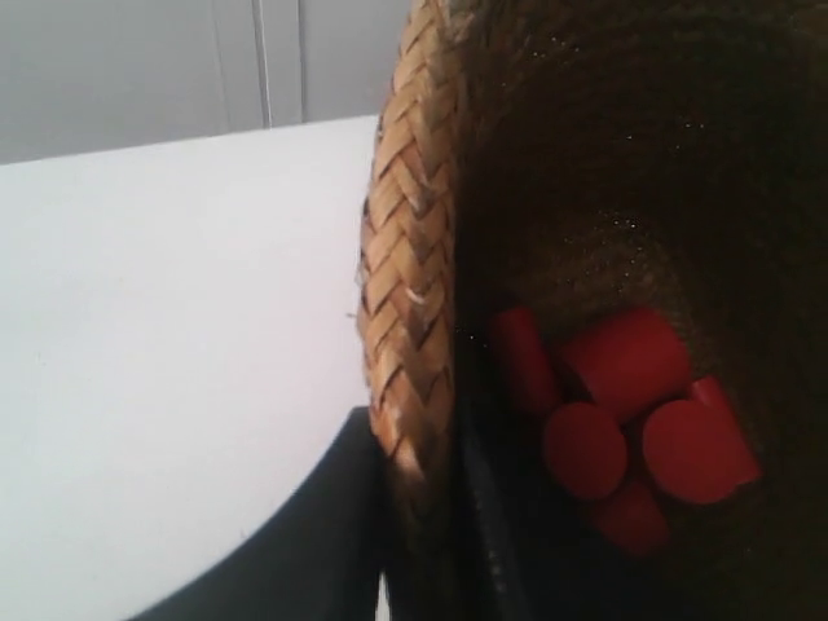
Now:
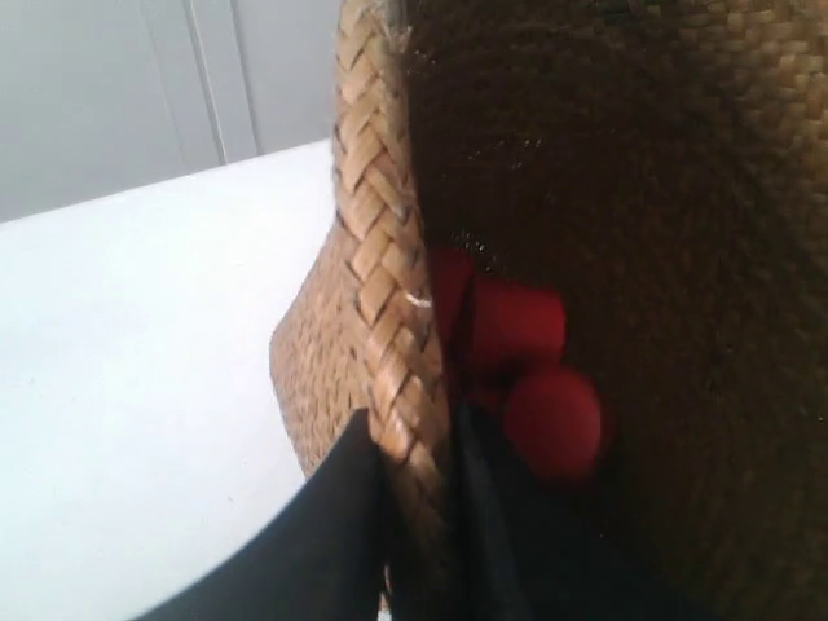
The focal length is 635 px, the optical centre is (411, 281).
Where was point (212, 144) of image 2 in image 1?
[258, 103]
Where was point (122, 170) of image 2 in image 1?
[156, 119]
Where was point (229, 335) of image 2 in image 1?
[253, 326]
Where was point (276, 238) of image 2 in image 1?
[315, 219]
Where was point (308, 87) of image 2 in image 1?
[370, 54]
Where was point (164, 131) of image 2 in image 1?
[208, 83]
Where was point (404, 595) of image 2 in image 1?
on the gripper
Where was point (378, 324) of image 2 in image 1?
moved
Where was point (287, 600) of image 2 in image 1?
on the gripper
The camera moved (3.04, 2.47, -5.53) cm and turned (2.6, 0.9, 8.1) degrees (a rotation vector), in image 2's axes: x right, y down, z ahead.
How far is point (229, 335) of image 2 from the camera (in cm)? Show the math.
In image 1: (253, 326)
Lens distortion: small
With the camera's turn undone = (253, 326) rotated by (-2.6, -0.9, -8.1) degrees = (252, 378)
Shift in y = 378 − 335 = 43 px
Pixels from centre = 378 − 281 = 97 px
Depth = (focal length × move down − pixels from centre × move ahead) ÷ shift = (635 × 2.47 − 97 × (-5.53)) ÷ 43 = (1568.45 − (-536.41)) ÷ 43 = 2104.86 ÷ 43 = 49.0 cm
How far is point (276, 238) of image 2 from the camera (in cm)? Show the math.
In image 1: (315, 219)
Lens distortion: small
With the camera's turn undone = (315, 219) rotated by (-2.6, -0.9, -8.1) degrees = (299, 263)
Shift in y = 263 − 238 = 25 px
Pixels from centre = 263 − 281 = -18 px
Depth = (focal length × move down − pixels from centre × move ahead) ÷ shift = (635 × 2.47 − (-18) × (-5.53)) ÷ 25 = (1568.45 − 99.54) ÷ 25 = 1468.91 ÷ 25 = 58.8 cm
